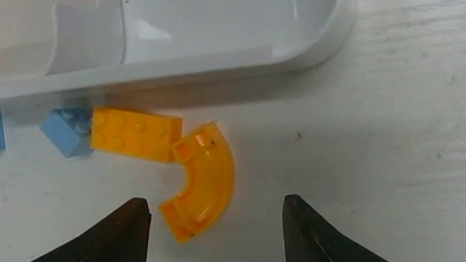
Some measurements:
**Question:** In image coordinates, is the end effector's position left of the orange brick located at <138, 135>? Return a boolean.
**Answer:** false

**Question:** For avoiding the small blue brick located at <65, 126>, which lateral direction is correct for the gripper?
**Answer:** right

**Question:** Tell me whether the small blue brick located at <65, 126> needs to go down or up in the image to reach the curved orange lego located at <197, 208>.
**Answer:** down

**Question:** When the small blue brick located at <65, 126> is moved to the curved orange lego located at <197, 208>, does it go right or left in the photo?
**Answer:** right

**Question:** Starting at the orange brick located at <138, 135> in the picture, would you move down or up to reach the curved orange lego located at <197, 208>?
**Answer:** down

